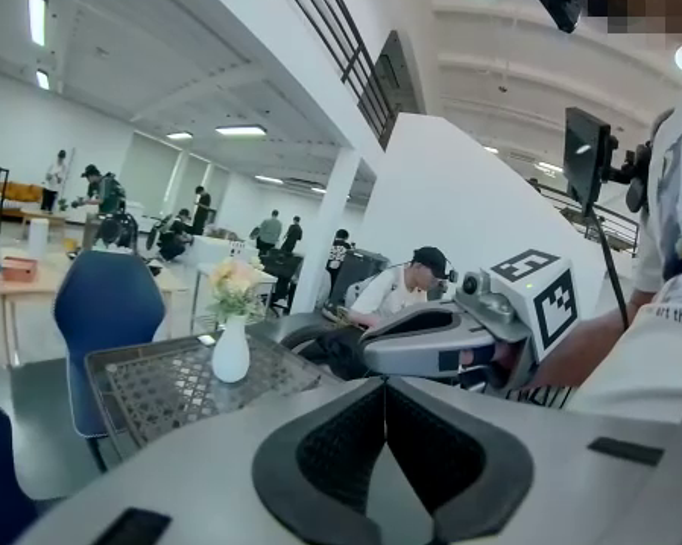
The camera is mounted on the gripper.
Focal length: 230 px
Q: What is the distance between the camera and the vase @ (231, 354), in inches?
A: 23.8 inches.
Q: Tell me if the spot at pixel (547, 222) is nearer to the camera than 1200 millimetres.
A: No.
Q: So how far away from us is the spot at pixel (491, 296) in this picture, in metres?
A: 0.171 metres.
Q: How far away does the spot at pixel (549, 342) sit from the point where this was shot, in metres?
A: 0.131 metres.
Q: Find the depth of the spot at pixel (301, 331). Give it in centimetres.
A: 121.2 centimetres.
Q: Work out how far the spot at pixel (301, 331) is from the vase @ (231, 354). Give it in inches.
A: 24.4 inches.
